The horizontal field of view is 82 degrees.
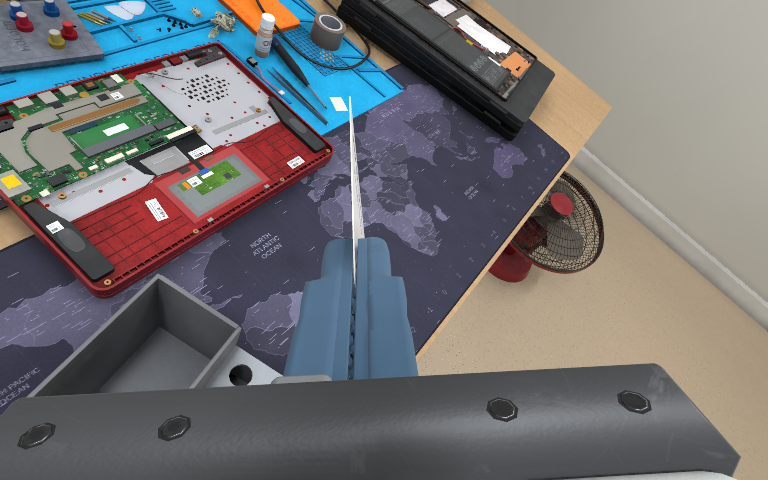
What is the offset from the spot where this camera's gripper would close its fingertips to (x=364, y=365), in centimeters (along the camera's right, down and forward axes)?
(0.5, 2.0, -6.5)

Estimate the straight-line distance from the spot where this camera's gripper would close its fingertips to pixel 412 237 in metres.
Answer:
0.366

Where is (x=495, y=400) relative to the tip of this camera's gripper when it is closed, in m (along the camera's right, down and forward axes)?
(0.027, 0.017, -0.093)

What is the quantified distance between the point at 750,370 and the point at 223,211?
233.0 cm

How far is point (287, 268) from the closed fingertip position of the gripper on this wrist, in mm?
291

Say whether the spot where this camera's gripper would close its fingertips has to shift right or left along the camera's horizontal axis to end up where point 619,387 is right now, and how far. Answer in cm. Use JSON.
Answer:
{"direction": "right", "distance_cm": 4.8}

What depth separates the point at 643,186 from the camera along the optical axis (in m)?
2.100

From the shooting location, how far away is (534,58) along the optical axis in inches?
32.41

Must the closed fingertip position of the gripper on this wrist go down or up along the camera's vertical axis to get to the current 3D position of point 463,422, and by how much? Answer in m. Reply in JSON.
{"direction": "down", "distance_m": 0.019}

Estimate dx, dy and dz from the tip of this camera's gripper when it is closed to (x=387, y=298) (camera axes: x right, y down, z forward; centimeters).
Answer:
(1.1, 0.8, -4.3)

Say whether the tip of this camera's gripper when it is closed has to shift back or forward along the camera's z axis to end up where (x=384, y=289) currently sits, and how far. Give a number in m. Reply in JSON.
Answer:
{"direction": "back", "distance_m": 0.039}

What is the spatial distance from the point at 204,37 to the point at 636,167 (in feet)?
6.783

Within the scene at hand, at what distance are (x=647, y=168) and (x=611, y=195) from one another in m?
0.206

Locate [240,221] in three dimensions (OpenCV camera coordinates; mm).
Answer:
(-146, -19, 448)

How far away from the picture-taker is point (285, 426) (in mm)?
67

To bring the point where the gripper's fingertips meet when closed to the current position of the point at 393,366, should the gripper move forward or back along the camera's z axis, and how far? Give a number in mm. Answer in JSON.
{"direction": "back", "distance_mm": 67}

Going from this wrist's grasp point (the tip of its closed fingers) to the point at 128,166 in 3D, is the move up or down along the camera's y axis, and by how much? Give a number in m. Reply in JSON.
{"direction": "up", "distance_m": 0.078}

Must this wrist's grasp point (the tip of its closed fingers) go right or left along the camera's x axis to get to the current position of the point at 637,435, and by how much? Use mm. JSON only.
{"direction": "right", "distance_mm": 46}

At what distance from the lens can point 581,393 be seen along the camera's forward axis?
0.233ft

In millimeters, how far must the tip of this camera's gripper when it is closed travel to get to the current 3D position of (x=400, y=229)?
365
